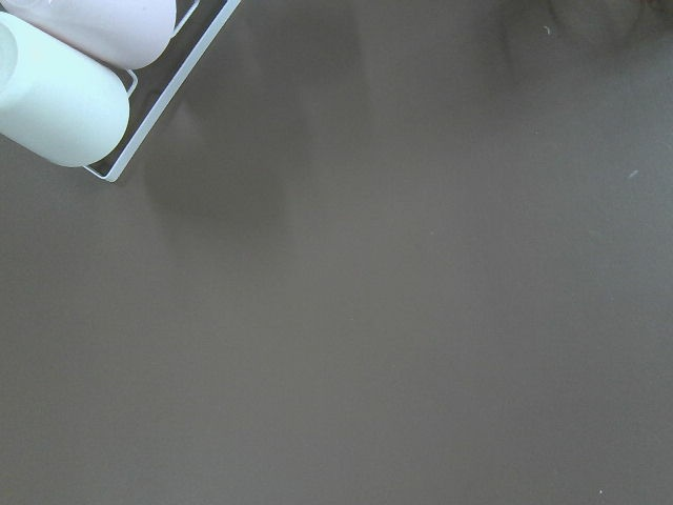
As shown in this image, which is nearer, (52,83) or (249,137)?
(52,83)

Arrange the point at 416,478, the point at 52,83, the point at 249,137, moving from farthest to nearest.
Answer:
the point at 249,137, the point at 416,478, the point at 52,83

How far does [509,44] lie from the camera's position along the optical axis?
15.83 inches

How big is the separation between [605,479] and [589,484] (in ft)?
0.042

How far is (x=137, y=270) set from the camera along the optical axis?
41.0cm

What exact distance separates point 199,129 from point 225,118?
0.080 feet

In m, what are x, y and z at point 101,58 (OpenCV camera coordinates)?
(-0.157, -0.131, 0.325)

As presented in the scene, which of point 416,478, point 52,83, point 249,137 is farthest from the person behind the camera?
point 249,137

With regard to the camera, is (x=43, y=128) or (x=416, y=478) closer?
(x=43, y=128)

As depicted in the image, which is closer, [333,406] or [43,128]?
[43,128]

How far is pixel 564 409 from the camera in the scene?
1.253 ft

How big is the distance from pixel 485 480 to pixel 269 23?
41.3 centimetres

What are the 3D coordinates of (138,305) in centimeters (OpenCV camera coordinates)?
(-16.6, 4.2, 40.8)

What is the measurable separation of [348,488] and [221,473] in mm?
103

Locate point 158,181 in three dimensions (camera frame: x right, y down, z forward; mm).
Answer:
(-151, -62, 414)

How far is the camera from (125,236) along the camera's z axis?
0.412 m

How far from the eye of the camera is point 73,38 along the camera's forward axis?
0.299m

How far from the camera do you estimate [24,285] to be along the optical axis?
1.361ft

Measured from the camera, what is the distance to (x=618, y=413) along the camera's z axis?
379mm

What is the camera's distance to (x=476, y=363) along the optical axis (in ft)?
1.274

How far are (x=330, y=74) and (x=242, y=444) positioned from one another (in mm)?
313

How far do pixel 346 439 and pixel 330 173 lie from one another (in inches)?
8.50

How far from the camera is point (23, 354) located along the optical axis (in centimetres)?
41.1
